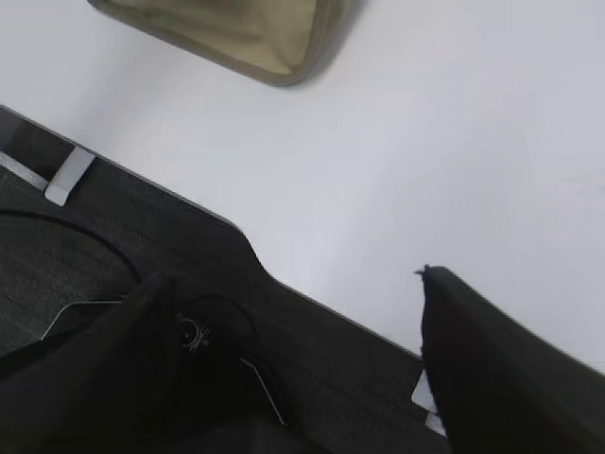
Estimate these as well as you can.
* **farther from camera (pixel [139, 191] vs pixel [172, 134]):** pixel [139, 191]
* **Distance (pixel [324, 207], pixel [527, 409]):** 12 inches
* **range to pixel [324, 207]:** 14 inches
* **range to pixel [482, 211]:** 14 inches
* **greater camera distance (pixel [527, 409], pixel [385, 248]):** pixel [385, 248]
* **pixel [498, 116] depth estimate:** 15 inches
